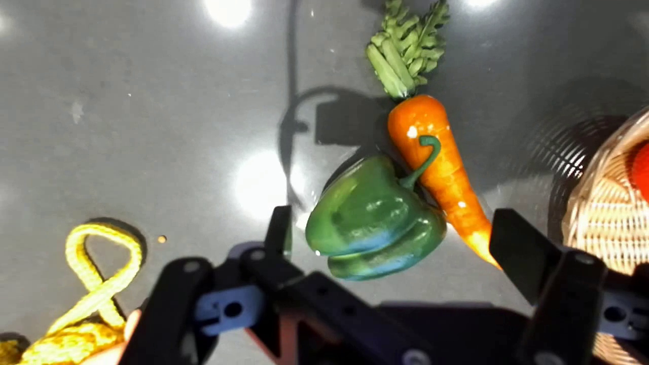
From the camera, how far is the orange carrot? (in cm)
Answer: Approximately 24.7 cm.
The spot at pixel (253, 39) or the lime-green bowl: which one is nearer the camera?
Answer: This image doesn't seem to have a lime-green bowl in it.
Find a green pepper. Give the pixel, then the depth in cm.
Answer: (372, 217), 22.6 cm
